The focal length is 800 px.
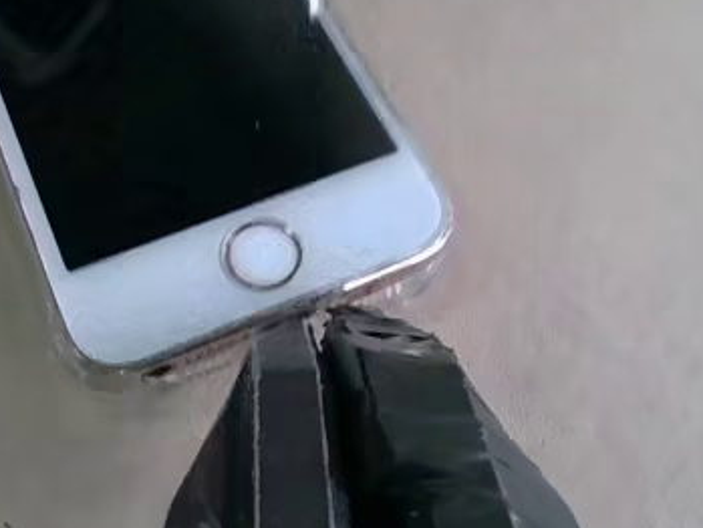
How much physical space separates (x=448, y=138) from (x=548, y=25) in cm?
3.4

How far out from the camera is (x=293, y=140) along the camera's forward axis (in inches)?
4.84

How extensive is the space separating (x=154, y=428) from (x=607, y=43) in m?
0.110

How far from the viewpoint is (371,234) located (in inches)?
4.67

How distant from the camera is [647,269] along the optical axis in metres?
0.138

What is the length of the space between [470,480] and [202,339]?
0.170 feet

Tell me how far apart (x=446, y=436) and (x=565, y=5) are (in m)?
0.116

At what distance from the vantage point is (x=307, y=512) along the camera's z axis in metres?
0.061

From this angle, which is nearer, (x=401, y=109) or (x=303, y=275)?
(x=303, y=275)

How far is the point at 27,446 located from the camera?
0.347 feet

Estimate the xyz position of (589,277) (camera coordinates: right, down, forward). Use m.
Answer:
(0.038, 0.002, 0.136)

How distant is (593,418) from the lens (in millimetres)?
126

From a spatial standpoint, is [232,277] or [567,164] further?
[567,164]

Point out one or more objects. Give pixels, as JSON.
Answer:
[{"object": "clear case", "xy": [422, 271]}]

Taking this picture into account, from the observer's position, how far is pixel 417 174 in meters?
0.125

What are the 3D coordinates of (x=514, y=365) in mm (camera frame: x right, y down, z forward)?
(25, 16, 126)

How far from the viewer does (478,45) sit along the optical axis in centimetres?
15.0
